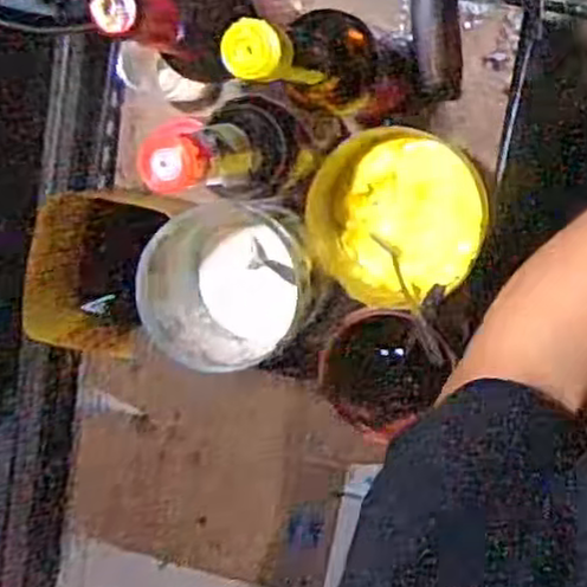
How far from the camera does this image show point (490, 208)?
2.203 feet

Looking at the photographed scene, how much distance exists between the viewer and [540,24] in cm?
64.4

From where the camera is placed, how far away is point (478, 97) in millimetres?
675

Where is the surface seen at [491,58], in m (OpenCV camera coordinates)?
(0.164, -0.195, 0.663)

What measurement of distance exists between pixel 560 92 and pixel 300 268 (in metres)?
0.26

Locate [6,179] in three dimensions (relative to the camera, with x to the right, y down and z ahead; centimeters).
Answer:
(-40.7, -17.4, 131.1)

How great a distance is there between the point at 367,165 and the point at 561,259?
0.896ft

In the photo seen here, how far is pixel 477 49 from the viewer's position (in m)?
0.67

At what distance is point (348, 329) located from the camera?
680 millimetres

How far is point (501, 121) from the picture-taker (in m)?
0.67

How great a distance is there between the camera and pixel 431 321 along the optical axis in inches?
24.84

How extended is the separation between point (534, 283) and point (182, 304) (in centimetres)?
32.2

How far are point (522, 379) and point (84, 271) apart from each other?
1.582ft

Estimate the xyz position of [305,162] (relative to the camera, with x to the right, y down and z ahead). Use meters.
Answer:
(0.011, -0.099, 0.630)

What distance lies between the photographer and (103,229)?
0.82 m

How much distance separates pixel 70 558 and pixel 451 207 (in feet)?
1.79

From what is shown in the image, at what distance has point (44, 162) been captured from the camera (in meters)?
1.37
